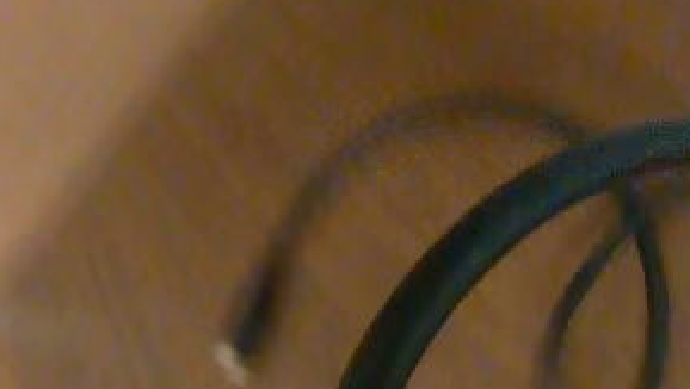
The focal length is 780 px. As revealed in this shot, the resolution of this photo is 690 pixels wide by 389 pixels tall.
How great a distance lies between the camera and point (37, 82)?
371 mm

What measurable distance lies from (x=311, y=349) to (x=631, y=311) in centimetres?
12.1

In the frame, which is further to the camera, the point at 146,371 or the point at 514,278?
the point at 146,371

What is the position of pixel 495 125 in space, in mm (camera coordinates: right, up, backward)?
(58, 27, -300)

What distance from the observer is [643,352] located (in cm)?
23.8

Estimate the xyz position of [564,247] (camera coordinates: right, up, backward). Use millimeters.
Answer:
(75, -18, -265)

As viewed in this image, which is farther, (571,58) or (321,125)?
(321,125)

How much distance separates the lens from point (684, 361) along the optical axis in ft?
0.757

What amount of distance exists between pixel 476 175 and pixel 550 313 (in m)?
0.063

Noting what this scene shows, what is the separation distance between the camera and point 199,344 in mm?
333

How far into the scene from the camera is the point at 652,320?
0.241 metres

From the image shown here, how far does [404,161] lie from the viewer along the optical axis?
0.316 metres

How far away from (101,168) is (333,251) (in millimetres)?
164

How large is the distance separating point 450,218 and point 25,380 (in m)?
0.233

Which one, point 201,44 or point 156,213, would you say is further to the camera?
point 201,44

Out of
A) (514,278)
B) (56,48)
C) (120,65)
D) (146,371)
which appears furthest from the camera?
(120,65)

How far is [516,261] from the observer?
272 mm

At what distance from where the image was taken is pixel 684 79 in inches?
10.54

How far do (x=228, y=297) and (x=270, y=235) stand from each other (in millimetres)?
33

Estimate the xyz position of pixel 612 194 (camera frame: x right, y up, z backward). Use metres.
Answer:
(0.091, 0.000, -0.265)

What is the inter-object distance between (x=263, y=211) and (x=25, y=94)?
0.132m

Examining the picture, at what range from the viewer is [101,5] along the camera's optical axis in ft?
1.218

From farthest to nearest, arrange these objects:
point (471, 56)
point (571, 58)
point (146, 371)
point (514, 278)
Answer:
point (146, 371), point (471, 56), point (571, 58), point (514, 278)
